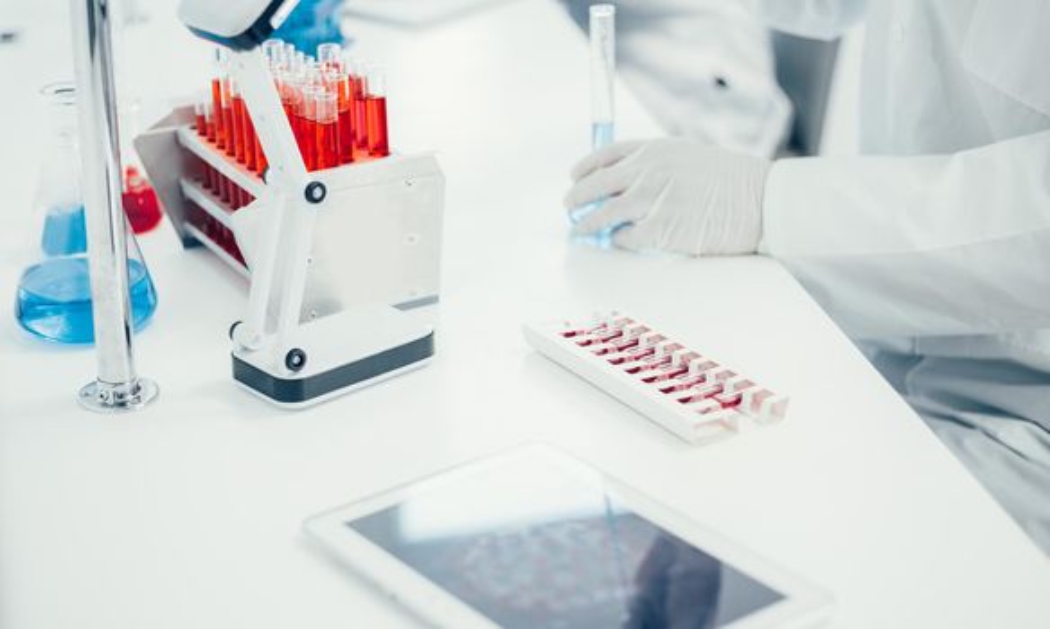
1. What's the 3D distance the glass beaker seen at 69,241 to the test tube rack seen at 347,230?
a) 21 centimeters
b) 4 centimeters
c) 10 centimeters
a
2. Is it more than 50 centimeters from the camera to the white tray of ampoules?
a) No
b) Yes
b
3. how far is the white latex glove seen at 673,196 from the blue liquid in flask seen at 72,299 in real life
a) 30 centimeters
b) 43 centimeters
b
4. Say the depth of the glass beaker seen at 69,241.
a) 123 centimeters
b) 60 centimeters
a
